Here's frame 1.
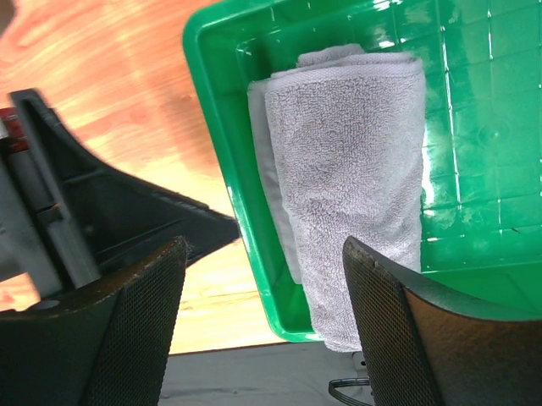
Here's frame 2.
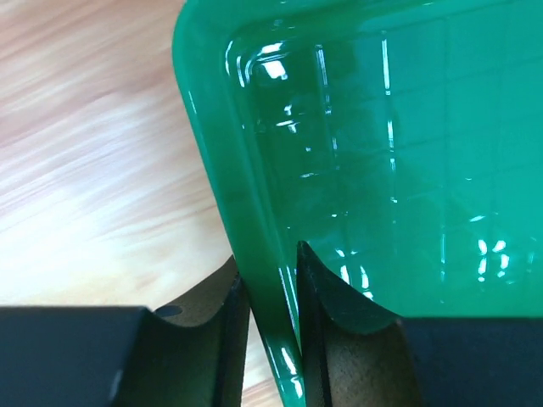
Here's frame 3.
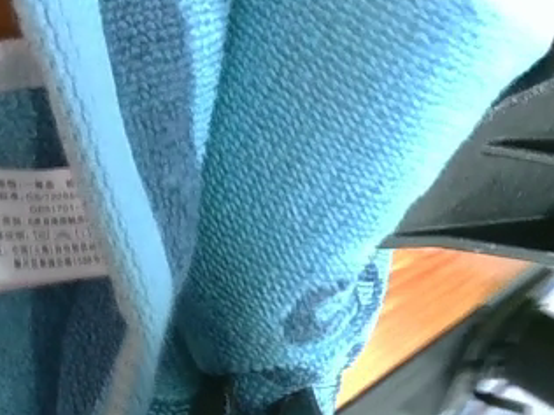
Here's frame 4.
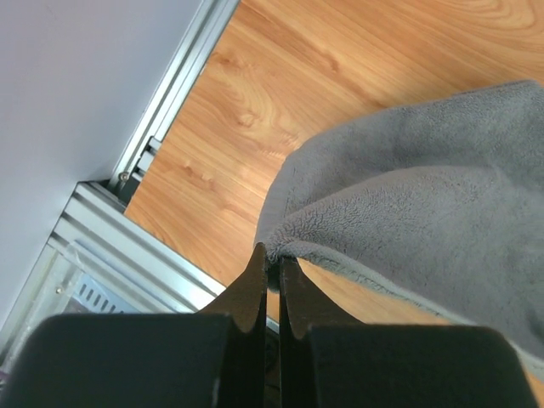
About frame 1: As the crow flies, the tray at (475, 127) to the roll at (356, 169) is 112 millimeters.
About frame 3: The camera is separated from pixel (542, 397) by 481 millimeters.
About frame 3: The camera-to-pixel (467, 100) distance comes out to 95 millimeters.
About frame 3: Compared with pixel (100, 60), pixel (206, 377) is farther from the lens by 35 millimeters.
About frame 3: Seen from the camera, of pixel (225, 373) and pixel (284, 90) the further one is pixel (225, 373).
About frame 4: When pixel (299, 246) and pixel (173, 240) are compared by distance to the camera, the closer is pixel (299, 246).
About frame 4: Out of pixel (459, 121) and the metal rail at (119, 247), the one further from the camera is the metal rail at (119, 247).
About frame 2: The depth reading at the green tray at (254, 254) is 109 millimeters.
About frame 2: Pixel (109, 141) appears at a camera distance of 130 millimeters.
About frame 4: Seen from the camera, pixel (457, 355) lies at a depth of 31 millimeters.
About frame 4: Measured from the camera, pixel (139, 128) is 395 millimeters away.
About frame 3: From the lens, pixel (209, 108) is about 98 millimeters away.
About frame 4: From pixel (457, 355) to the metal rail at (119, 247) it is 409 millimeters.
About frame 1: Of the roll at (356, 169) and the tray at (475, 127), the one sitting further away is the tray.
